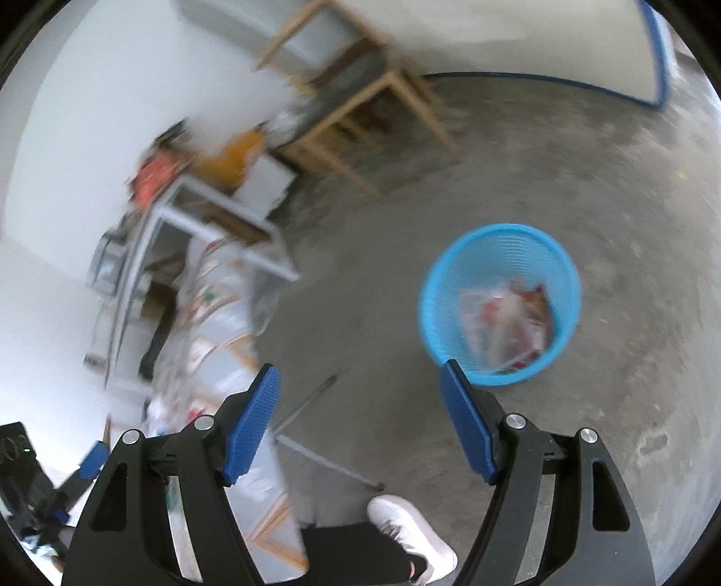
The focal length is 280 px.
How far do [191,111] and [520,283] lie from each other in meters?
2.319

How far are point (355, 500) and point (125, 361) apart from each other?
6.951ft

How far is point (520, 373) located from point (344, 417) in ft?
1.862

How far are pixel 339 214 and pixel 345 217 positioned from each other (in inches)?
2.28

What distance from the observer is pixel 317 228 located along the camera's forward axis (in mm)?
1287

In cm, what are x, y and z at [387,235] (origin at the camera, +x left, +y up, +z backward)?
(-10.2, 21.0, -91.1)

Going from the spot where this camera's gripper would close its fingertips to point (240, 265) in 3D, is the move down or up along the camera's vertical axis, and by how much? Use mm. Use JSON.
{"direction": "up", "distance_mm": 120}

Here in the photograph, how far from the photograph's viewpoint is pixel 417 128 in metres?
1.030

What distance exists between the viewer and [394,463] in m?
0.582

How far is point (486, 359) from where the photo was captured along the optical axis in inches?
16.69

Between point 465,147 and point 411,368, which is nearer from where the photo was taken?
point 411,368

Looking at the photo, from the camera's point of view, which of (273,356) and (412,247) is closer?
(412,247)

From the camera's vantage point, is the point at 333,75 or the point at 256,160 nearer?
the point at 333,75

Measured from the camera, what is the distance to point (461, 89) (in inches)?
36.39

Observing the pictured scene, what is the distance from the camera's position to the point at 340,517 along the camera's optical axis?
1.976 ft

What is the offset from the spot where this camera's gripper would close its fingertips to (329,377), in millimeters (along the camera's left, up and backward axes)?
(88, -216, -717)

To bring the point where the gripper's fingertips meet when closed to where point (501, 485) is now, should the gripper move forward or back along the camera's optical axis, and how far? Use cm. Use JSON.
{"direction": "back", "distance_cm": 8.1}

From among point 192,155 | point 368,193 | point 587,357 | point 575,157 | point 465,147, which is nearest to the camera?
point 587,357

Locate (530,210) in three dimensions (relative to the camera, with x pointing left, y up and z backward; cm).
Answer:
(-43.0, 21.7, -56.6)

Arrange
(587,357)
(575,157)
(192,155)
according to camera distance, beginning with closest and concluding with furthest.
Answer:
(587,357)
(575,157)
(192,155)

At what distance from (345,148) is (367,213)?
630 millimetres

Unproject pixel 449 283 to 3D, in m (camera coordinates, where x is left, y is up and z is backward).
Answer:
(-0.161, 0.024, -0.464)

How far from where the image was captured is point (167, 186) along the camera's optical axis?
0.919 m

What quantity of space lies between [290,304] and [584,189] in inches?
45.26

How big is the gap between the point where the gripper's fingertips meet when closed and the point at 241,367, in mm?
311

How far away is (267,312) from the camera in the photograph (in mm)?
1316

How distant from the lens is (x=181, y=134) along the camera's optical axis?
139.6 centimetres
